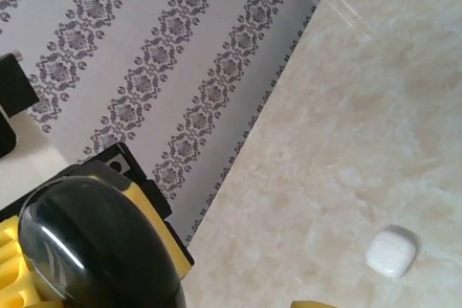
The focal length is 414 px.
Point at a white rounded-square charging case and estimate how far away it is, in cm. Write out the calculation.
Position in the image: (392, 252)
Edge pixels: (381, 273), (401, 233)
Size in the image = √((401 - 381)² + (273 - 233)²) = 45 px
True size ≈ 4.6 cm
Distance from the camera = focal length × true size / size in the image = 414 × 4.6 / 45 = 42.3 cm
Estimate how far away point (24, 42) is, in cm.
64.3
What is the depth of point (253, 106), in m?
0.838
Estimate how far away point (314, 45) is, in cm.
72.7
